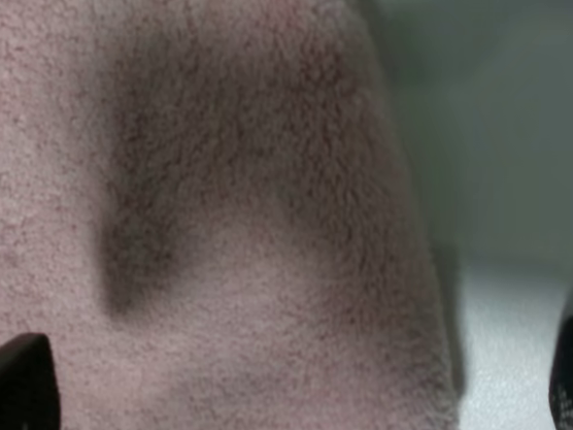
Q: What depth would a depth sensor at the camera report for the surface at x=505, y=356?
A: ~12.1 cm
Q: Range to the surface at x=521, y=412?
A: ~12.3 cm
Q: i need the depth for the surface at x=551, y=170
A: ~10.6 cm
Q: Measure the surface at x=521, y=412 to the surface at x=497, y=149, straight line.
A: ~5.2 cm
Q: If I'm looking through this camera, how far away is the surface at x=501, y=238?
A: ~11.4 cm
Q: What's the distance from my viewpoint to the surface at x=497, y=149?
A: ~10.8 cm
Q: Along the viewing direction, how far away is the surface at x=539, y=140?
A: ~10.5 cm
